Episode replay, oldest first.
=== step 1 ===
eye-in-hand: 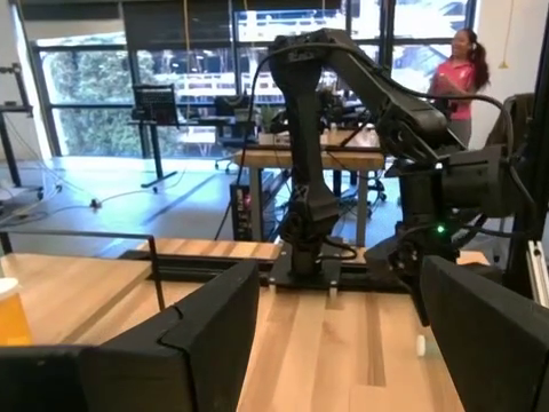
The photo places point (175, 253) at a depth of 0.82m.
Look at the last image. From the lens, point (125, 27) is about 4.36m away.
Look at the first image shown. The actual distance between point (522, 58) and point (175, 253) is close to 4.21m.
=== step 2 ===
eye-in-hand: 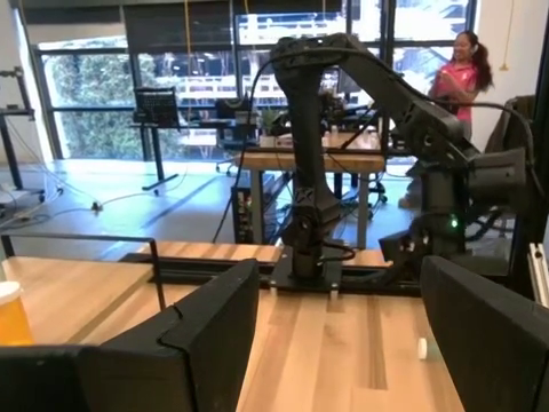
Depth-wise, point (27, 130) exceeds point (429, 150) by 3.93m.
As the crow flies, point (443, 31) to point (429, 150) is 3.97m.
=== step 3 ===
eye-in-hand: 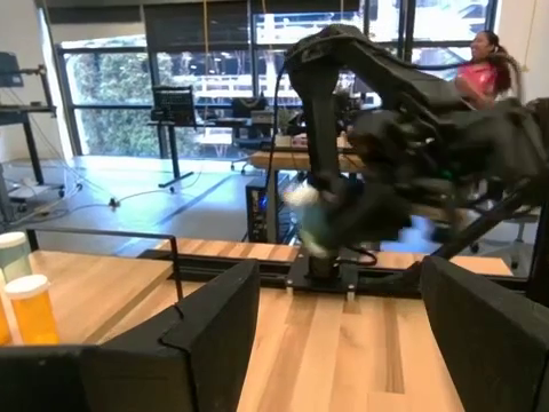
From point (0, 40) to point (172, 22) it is 1.68m.
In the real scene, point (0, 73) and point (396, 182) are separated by 4.17m, point to point.
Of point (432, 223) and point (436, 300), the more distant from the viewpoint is point (432, 223).
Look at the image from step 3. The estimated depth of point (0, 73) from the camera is 3.46m.
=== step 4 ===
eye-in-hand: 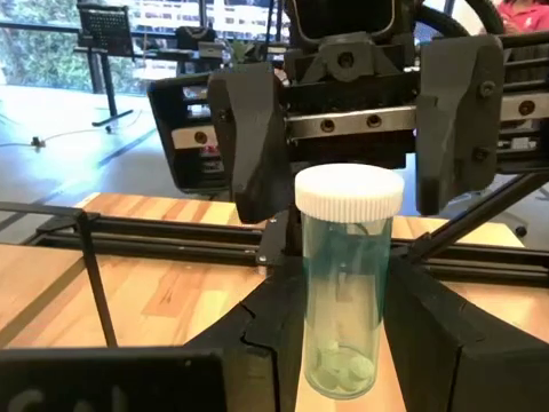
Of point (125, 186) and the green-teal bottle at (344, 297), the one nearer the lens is the green-teal bottle at (344, 297).
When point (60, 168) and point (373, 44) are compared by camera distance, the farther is point (60, 168).
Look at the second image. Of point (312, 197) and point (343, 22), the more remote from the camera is point (343, 22).
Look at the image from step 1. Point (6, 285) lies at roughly 0.30m from the camera.
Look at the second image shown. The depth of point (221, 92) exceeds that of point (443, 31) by 0.56m.
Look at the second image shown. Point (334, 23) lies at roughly 3.80m from the camera.
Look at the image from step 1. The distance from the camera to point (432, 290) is 0.09m.
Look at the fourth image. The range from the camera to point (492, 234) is 0.60m.
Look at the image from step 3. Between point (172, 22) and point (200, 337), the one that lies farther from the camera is point (172, 22).
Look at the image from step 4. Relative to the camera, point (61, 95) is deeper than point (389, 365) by 4.08m.
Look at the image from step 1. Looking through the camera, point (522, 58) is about 3.56m away.
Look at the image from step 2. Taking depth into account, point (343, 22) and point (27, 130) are 3.69m apart.
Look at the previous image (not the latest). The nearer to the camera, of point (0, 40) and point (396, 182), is point (396, 182).
